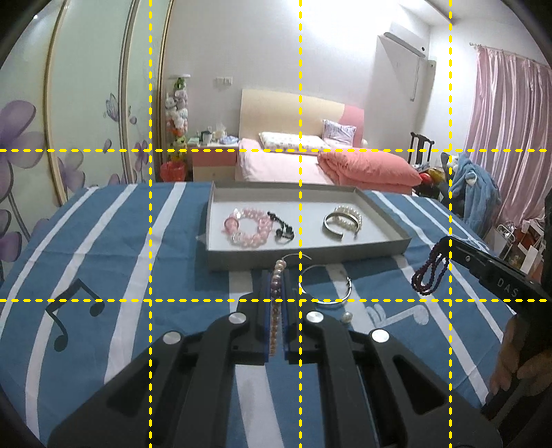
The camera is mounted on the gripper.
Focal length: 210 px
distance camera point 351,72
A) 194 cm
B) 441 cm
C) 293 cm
A
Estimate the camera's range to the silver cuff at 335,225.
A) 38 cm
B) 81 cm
A
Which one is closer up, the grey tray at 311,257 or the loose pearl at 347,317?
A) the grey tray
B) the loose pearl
B
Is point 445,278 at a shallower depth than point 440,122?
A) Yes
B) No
A
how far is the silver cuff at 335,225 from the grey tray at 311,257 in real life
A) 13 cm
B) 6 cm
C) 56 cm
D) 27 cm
A
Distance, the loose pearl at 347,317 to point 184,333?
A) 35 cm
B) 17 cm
B
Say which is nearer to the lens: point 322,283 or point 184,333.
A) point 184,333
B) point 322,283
A
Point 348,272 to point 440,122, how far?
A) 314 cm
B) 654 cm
A
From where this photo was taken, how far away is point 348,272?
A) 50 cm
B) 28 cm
B
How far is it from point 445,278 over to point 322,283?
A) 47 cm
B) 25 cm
B
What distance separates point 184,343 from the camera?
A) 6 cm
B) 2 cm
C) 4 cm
A
